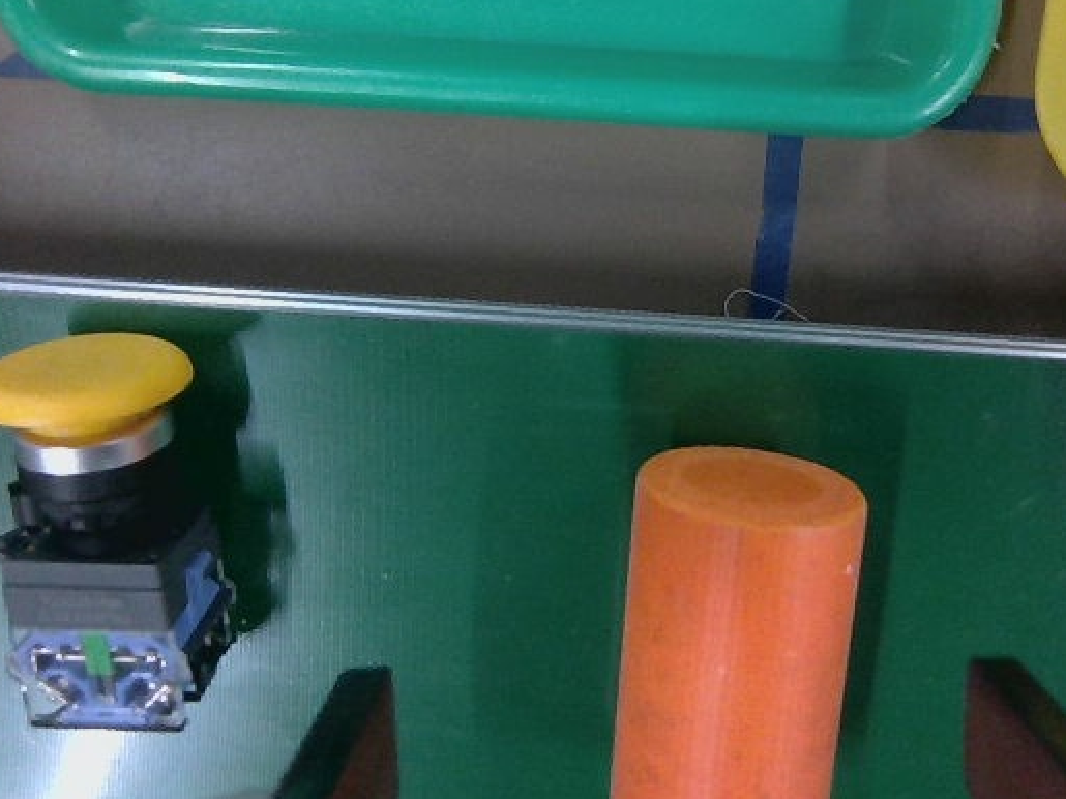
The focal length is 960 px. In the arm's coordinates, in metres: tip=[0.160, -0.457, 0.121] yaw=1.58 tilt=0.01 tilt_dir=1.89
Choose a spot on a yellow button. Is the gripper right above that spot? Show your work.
Yellow button: at (75, 390)
Where the gripper would land: (665, 637)
Gap right in the image ≈ -0.111 m
Gap up in the image ≈ 0.048 m
Image right, in the arm's axes = (cos(yaw), sin(yaw)) = (cos(1.58), sin(1.58)) = (-0.009, 1.000)
Image up, in the arm's axes = (-sin(yaw), cos(yaw)) = (-1.000, -0.009)
Move = gap right × image right + gap up × image up = -0.111 × (-0.009, 1.000) + 0.048 × (-1.000, -0.009) = (-0.047, -0.111) m
Target = tip + move = (0.160, -0.457) + (-0.047, -0.111) = (0.113, -0.568) m
Length of the move = √((-0.047)² + (-0.111)²) = 0.121 m
Lined up (within 0.02 m)? 0.121 ≥ 0.02, so no
